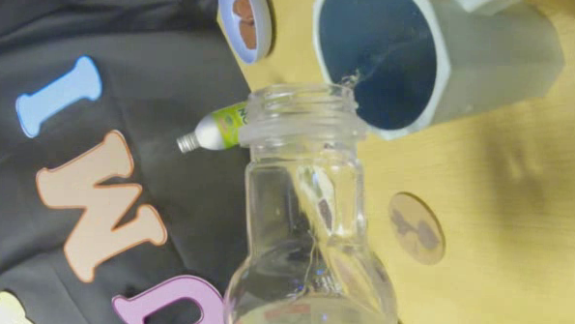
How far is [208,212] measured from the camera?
0.789 m

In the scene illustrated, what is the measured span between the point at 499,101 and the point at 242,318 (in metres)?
0.143

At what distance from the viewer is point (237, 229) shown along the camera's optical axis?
0.801m

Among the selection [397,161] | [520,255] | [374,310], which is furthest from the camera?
[397,161]

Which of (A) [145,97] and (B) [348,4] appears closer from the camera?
(B) [348,4]

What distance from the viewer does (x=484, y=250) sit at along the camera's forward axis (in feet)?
0.713

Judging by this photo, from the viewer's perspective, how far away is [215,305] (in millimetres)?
774

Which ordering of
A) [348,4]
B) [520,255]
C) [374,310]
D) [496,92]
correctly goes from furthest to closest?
[520,255], [348,4], [496,92], [374,310]

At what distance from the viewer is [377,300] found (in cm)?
8.7

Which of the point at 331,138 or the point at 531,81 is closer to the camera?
the point at 331,138

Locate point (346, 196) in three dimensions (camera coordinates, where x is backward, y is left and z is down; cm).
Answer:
(-9.1, -1.7, 1.1)

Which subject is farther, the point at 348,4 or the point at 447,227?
the point at 447,227

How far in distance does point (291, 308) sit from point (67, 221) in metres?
0.888

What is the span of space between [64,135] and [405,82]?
0.897 m

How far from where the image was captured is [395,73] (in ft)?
0.488

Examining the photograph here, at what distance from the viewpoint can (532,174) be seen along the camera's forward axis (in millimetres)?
161

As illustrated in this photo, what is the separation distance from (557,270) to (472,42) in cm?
18.8

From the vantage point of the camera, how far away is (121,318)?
28.17 inches

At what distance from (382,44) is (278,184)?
10.9cm

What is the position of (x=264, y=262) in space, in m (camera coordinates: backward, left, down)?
(-0.090, 0.007, 0.034)

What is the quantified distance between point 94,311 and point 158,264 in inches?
11.37

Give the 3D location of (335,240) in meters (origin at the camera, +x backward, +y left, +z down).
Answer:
(-0.089, -0.014, 0.026)

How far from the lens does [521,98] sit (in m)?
0.126
